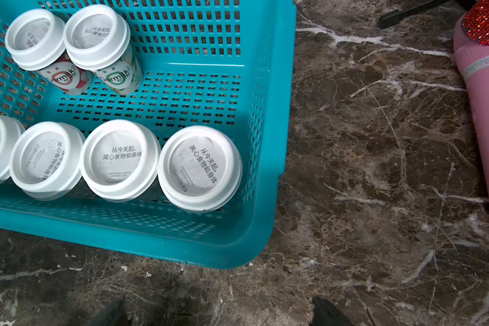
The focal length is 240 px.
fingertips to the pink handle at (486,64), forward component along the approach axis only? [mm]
~194 millimeters.
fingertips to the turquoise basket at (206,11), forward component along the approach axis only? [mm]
~249 millimeters.
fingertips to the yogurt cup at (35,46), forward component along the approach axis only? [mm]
~224 millimeters.
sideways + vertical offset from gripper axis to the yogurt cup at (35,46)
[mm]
Left by 200 millimeters / up by 88 millimeters.
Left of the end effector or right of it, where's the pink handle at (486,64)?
Right.
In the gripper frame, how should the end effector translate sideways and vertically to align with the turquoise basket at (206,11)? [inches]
Left by 0.5 inches / up by 4.7 inches.
